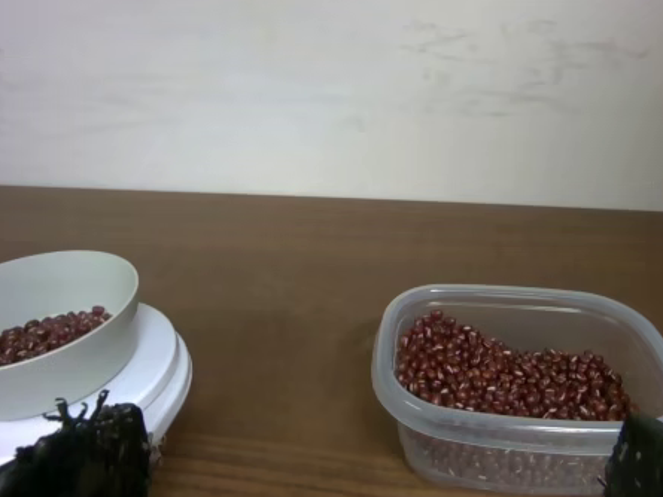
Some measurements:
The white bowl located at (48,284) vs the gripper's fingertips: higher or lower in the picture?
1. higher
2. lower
1
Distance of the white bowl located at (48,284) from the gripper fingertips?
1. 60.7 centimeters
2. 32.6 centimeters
2
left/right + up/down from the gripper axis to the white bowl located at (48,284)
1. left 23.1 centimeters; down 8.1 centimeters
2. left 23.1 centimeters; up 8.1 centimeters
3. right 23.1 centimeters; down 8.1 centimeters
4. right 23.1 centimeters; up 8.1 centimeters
1
